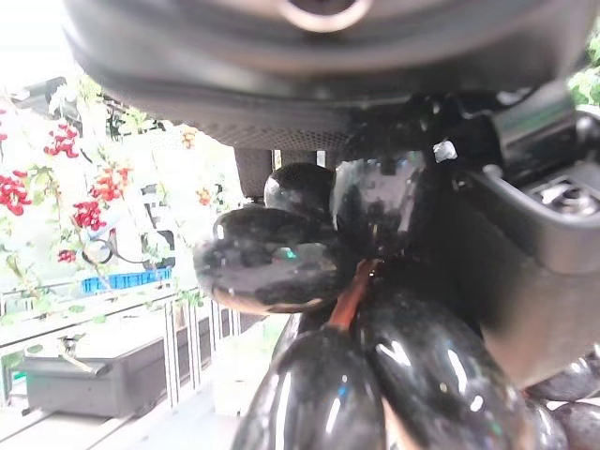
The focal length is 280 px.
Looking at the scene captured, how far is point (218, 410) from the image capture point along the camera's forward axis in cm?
65.4

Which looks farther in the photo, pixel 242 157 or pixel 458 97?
pixel 242 157

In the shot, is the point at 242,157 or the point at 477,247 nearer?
the point at 477,247

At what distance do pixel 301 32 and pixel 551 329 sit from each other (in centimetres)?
8.1

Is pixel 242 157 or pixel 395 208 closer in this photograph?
pixel 395 208

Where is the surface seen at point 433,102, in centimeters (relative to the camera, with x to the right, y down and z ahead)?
(2.6, -2.8, 6.2)

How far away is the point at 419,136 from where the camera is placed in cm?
6.1

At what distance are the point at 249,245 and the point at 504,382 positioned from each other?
0.061 m

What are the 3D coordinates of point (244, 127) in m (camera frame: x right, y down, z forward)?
(-0.016, -0.025, 0.065)

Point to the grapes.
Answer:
(375, 309)

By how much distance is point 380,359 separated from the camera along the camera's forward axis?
63 mm

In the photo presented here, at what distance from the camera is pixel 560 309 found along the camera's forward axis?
0.062m

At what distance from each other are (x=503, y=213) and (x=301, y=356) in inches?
2.03

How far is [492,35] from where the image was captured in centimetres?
4.6

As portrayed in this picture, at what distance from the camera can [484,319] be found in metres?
0.073

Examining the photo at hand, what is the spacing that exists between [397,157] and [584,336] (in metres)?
0.063

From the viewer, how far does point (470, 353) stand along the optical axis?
6.0cm

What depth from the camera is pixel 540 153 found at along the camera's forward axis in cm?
6.0
